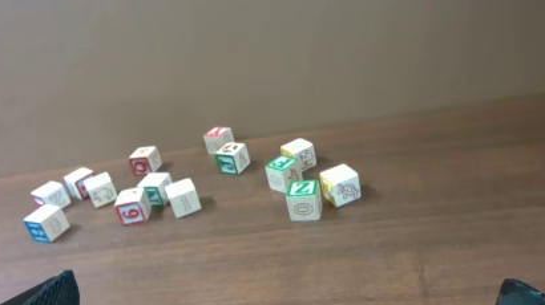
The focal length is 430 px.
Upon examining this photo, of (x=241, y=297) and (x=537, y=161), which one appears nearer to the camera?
(x=241, y=297)

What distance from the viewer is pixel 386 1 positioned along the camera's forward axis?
0.543 metres

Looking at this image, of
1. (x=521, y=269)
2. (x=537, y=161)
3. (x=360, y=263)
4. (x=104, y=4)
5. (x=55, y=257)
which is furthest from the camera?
(x=104, y=4)

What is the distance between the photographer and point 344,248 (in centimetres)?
38.5

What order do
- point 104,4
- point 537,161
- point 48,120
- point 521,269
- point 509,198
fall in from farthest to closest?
point 48,120, point 104,4, point 537,161, point 509,198, point 521,269

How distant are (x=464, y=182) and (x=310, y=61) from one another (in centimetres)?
26.2

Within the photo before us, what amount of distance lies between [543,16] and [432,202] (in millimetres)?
316

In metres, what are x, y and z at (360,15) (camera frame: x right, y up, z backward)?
(0.115, 0.179, -0.553)

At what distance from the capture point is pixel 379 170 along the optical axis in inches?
19.28

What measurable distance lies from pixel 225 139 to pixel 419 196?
285 mm

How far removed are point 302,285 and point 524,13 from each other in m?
0.452

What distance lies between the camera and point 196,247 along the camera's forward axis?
433mm

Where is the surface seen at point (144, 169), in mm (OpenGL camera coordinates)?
(-175, -22, -597)

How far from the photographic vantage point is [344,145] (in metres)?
0.561

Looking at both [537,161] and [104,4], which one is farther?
[104,4]

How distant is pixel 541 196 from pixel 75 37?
0.594m

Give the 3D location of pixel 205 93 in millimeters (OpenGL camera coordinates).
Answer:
(-96, 85, -622)

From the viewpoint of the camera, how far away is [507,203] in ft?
1.283

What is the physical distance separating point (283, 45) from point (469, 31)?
0.805 ft

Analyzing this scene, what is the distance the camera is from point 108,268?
433 millimetres

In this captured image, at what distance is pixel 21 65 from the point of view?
622 mm

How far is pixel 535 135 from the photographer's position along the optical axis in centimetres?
48.4

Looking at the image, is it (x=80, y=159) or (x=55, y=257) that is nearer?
(x=55, y=257)
